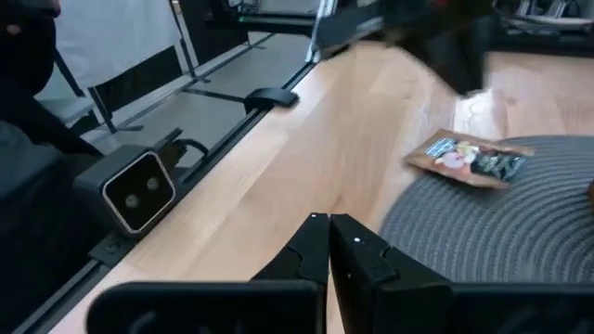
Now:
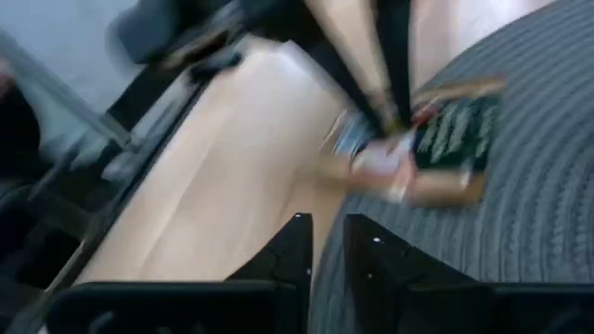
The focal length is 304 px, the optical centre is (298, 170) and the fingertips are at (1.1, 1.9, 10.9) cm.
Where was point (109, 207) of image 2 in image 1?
[181, 179]
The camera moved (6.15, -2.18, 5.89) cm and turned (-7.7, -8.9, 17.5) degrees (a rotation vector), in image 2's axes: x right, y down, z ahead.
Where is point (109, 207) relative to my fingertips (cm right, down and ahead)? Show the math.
Match in image 1: (181, 179)
Lens distortion: small
Without the rotation = (181, 179) rotated by (7.7, 8.9, -17.5) degrees = (234, 165)
Disparity in x = 234 - 109 = 125 px
Pixels from centre = 234 - 298 = -64 px
Depth = (focal length * move right - pixels from centre * move ahead) / disparity = (304 * 6.15 - (-64) * 5.89) / 125 = (1869.6 - (-376.96)) / 125 = 2246.56 / 125 = 18.0 cm
Right of the camera: about -11.4 cm
Down from the camera: about 2.2 cm
From the fingertips = (right, down, depth) - fingertips = (-11.4, 2.2, 18.0) - (1.1, 1.9, 10.9) = (-12.5, 0.3, 7.1) cm
Between the fingers? no
